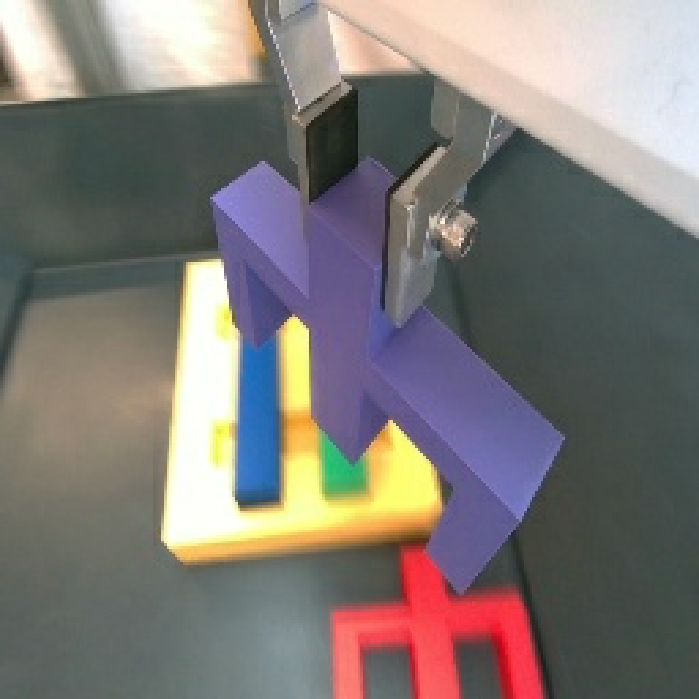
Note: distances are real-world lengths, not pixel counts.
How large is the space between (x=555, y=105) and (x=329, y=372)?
0.403ft

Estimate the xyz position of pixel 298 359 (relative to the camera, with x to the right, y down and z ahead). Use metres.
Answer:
(-0.041, 0.007, 0.414)

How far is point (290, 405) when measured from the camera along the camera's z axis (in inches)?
15.46

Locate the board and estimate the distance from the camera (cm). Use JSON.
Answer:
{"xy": [192, 492], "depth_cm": 35.9}

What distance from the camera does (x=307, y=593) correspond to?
376 millimetres

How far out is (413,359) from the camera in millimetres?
152

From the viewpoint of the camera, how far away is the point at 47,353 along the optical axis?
1.589ft

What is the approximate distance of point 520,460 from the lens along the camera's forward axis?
0.135 metres

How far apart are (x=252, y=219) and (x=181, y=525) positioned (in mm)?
242

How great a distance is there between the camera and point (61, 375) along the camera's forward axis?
47.2 centimetres

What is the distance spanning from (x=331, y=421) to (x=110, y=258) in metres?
0.462

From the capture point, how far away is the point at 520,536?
0.382 m

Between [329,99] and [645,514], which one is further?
[645,514]

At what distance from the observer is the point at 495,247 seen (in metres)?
0.479

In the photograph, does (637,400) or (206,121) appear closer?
(637,400)

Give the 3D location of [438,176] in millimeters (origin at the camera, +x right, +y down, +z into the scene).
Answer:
(25, -33, 109)

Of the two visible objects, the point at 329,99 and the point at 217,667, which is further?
the point at 217,667

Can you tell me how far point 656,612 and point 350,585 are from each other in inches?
9.03
